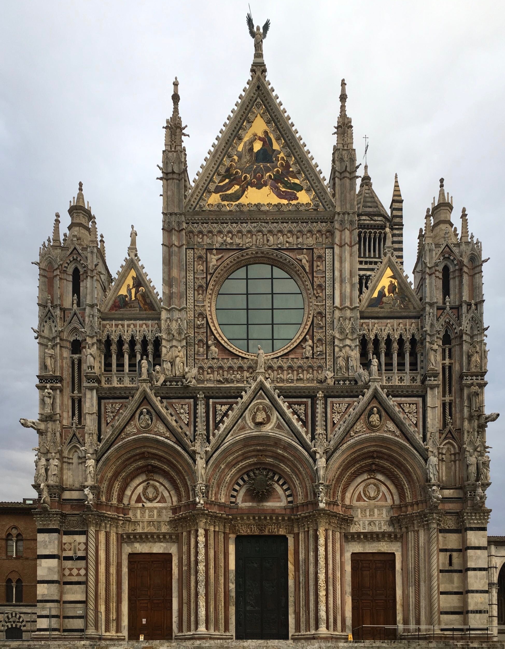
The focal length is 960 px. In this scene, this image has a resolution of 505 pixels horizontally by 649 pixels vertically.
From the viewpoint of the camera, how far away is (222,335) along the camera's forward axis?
33.7 m

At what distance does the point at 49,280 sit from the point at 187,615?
12303 millimetres

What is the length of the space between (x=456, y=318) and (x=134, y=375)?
36.9 feet

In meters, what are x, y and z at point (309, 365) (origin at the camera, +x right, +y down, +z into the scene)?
(1.95, 1.41, 33.09)

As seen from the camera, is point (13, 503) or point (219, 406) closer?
point (219, 406)

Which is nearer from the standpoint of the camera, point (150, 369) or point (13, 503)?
point (150, 369)

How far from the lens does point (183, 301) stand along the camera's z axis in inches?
1321

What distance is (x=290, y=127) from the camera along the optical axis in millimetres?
35156

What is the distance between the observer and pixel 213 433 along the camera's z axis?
32.1 m

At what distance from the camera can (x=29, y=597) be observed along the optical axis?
4266 cm

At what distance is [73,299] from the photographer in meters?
33.6

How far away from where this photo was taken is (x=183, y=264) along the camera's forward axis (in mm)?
33875

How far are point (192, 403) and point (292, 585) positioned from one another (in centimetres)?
681

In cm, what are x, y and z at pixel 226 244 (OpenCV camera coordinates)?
(-92, -283, 3428)

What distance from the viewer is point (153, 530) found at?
32062 millimetres

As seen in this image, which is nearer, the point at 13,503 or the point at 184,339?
the point at 184,339

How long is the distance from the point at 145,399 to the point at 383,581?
9.87 metres

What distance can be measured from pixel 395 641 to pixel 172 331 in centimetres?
1236

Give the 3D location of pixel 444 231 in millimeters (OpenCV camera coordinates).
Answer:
(6915, -3334, 34719)

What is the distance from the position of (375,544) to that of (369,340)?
22.6ft

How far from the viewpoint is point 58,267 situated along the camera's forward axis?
33.8 metres
